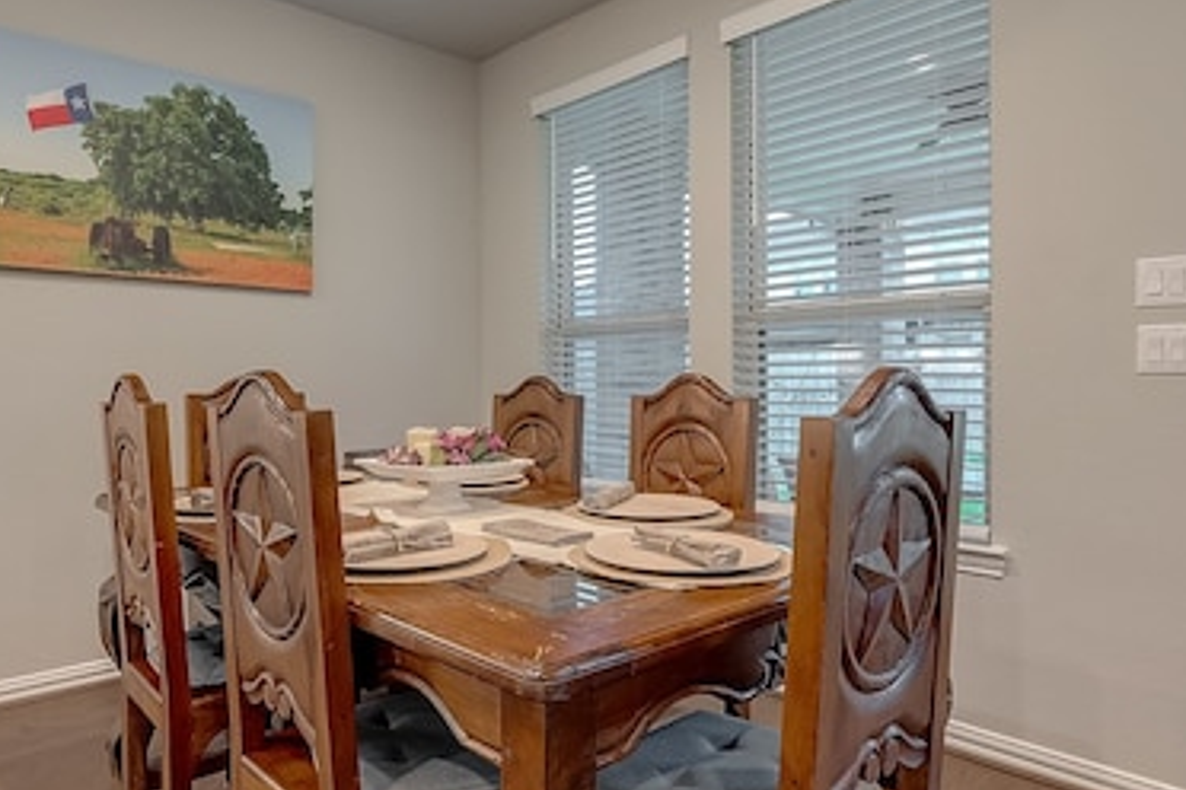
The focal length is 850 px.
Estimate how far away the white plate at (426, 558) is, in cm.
134.9
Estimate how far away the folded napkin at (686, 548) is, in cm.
137.5
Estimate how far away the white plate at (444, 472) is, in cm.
177.3
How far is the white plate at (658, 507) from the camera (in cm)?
182.7
